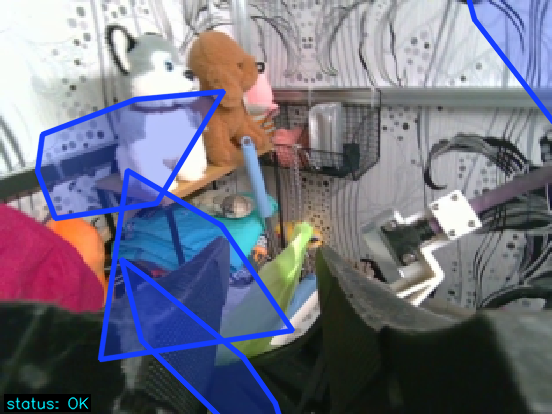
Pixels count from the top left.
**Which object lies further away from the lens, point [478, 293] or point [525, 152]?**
Point [478, 293]

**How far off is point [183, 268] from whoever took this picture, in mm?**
106 mm

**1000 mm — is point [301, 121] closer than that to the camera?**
Yes

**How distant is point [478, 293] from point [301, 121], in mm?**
592 mm

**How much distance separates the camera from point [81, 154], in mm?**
592 mm

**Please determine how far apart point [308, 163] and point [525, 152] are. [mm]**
403 mm

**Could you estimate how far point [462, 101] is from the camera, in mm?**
630 mm

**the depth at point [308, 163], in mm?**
712 mm

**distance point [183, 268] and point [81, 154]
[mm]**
593 mm

